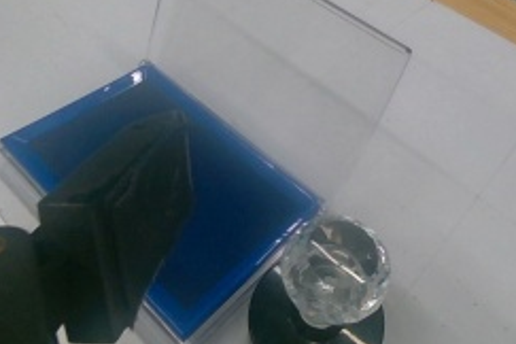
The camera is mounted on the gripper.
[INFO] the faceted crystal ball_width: 3 centimetres
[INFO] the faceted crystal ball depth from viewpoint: 14 centimetres
